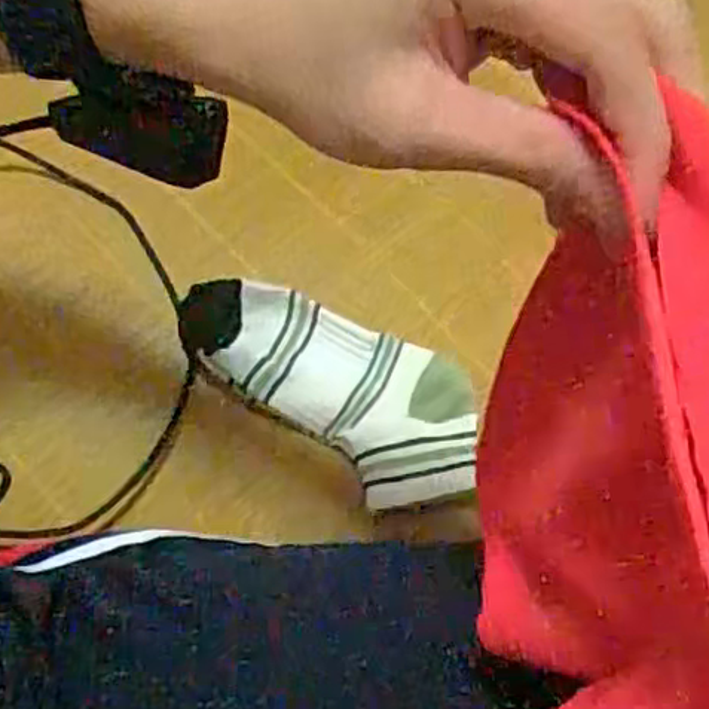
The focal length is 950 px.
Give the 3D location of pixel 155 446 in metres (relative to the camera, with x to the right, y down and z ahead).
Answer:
(-0.127, 0.059, 0.594)

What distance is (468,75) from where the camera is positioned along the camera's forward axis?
0.823 ft

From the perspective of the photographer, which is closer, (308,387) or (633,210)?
(633,210)

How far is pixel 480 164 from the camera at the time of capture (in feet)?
0.841

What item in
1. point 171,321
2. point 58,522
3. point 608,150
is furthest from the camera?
point 171,321

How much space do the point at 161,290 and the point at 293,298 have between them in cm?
10.1

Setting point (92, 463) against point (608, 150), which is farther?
point (92, 463)

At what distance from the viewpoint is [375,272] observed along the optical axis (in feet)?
2.131

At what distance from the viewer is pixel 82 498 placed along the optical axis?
57.8 centimetres

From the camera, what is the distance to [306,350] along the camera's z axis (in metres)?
0.602

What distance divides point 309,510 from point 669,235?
36.8 centimetres

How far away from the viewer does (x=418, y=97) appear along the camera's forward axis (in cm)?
25.6

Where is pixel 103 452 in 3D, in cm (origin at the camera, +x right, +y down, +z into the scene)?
(-16.0, 6.2, 59.3)

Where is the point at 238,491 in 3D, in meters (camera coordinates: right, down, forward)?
(-0.073, 0.086, 0.586)

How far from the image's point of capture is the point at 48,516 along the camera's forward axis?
57.1cm

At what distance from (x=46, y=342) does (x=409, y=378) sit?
0.243 meters

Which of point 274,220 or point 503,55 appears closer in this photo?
point 503,55

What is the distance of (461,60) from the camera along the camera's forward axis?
251 mm

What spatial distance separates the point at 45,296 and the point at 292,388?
0.187 metres

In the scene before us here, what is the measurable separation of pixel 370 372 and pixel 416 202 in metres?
0.116

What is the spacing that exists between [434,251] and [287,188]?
0.349 ft

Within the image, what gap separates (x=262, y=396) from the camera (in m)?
0.593

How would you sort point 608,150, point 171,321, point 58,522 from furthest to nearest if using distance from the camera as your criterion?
point 171,321 > point 58,522 > point 608,150
